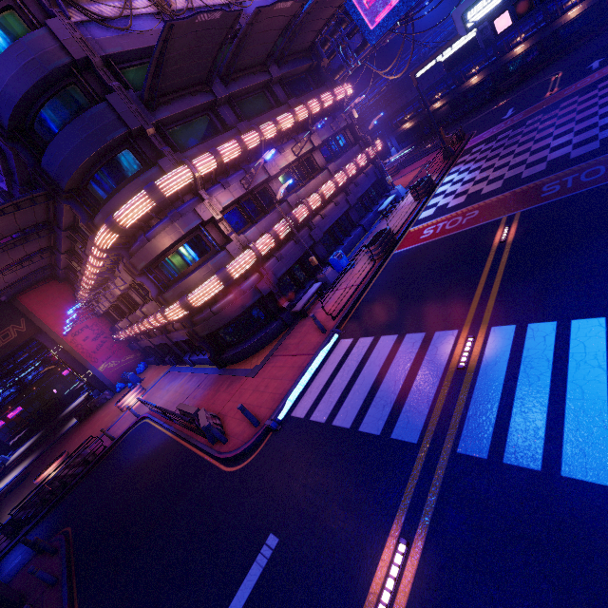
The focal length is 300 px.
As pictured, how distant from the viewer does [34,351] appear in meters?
32.5

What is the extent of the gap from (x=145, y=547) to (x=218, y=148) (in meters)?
16.3

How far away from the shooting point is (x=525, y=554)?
446 centimetres

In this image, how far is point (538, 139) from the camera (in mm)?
17484

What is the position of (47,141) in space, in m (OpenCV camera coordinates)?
(-11.59, -7.38, 13.77)

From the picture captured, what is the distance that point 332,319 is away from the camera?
14.1 meters

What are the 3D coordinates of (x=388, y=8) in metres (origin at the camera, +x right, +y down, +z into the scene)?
(6.22, -21.89, 22.48)

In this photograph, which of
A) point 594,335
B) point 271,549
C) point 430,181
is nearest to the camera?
point 594,335

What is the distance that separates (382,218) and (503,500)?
20.7 meters

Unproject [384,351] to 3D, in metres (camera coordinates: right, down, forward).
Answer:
(2.73, 1.60, 10.35)

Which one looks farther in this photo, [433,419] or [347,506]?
[433,419]

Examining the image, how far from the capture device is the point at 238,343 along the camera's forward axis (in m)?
17.2

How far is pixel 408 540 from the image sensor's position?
18.0 feet

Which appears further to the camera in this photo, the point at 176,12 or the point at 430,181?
the point at 430,181

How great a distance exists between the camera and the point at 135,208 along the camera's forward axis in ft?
43.4

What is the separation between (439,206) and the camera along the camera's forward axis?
18438 mm

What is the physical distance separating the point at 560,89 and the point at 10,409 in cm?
9730

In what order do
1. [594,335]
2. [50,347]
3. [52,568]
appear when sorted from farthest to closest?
[50,347], [52,568], [594,335]

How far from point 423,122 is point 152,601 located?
56.9 meters

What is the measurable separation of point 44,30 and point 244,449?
17.7 metres

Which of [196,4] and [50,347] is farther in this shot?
[50,347]

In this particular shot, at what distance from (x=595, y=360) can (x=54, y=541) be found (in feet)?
67.1

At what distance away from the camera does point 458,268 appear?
460 inches
